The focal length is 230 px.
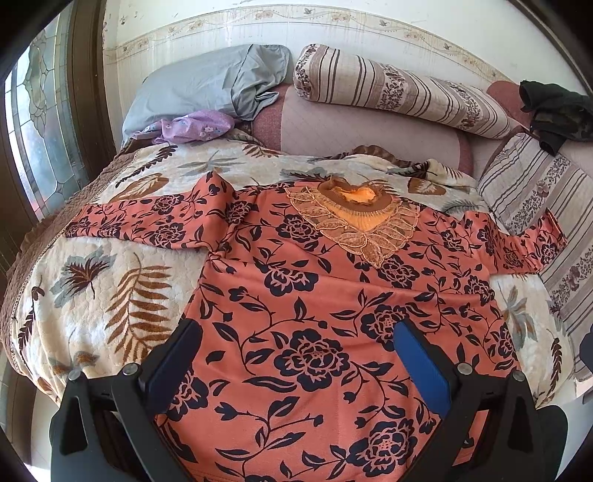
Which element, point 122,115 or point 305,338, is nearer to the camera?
point 305,338

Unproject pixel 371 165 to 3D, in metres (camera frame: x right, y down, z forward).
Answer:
(0.217, -0.252, 0.597)

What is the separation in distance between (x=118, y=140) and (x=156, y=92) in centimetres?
48.3

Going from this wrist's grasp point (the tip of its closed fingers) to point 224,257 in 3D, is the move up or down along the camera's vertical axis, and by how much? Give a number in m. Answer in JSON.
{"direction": "up", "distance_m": 0.029}

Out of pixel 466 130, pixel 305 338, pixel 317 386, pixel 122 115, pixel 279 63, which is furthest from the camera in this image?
pixel 122 115

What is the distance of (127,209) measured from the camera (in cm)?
38.5

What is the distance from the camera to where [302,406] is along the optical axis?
182 millimetres

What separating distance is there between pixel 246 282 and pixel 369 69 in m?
0.60

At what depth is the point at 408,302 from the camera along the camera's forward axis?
0.26m

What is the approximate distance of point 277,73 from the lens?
0.63m

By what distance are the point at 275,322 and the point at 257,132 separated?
23.84 inches

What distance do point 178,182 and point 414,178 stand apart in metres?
0.63

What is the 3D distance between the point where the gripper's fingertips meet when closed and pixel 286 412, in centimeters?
12.4

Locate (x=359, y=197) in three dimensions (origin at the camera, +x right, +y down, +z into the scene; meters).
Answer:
(0.131, -0.116, 0.446)

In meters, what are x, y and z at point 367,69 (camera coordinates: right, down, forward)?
(0.191, -0.485, 0.433)

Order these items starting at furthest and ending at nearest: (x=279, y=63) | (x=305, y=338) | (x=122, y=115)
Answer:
(x=122, y=115) → (x=279, y=63) → (x=305, y=338)

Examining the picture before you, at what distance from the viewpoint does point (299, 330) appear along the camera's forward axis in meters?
0.24

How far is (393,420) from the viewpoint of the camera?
0.17 meters

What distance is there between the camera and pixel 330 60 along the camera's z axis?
0.44m

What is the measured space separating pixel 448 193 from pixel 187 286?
69.7 cm

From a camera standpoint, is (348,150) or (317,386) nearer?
(317,386)

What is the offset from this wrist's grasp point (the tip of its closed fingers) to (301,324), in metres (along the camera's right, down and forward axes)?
(0.006, 0.044, 0.115)

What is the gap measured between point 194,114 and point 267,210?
45.8 centimetres

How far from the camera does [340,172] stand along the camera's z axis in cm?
54.4

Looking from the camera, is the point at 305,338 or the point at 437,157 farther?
the point at 437,157

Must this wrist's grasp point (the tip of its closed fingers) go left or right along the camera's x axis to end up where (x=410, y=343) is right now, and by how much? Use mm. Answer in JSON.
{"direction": "right", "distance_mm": 52}

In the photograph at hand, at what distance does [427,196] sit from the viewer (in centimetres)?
51.8
